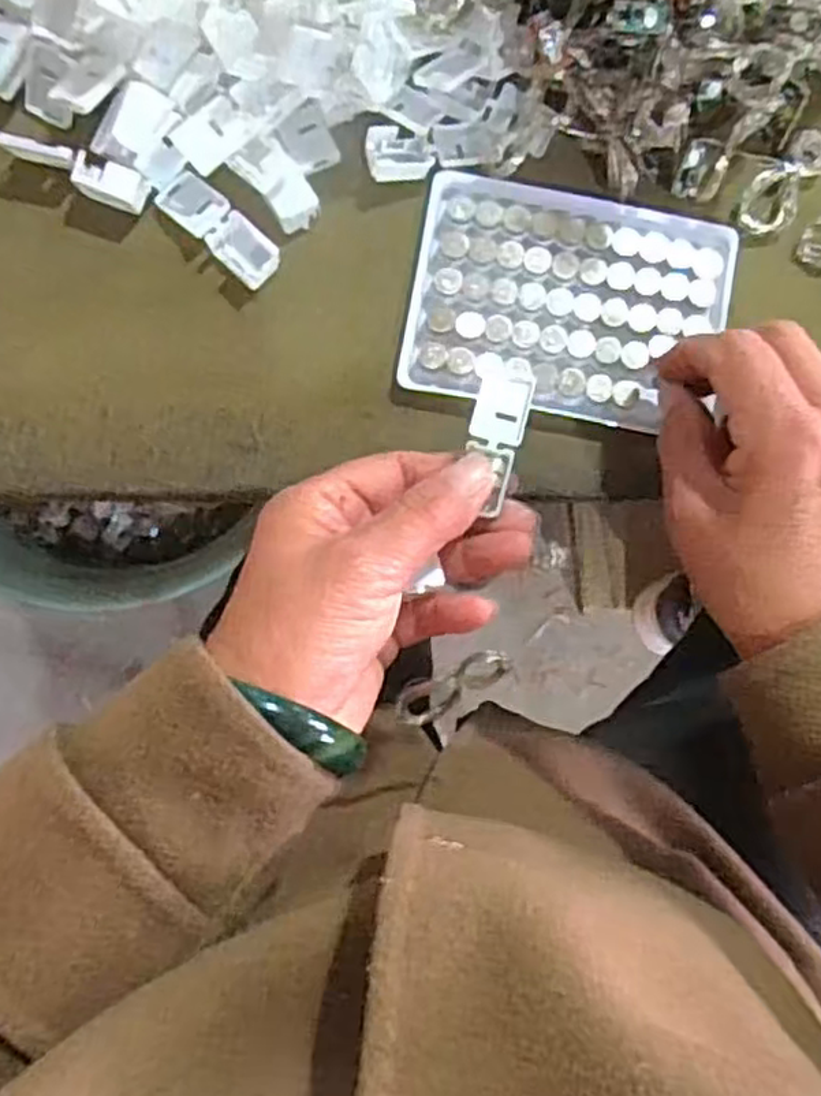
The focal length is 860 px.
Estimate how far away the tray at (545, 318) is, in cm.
35.4
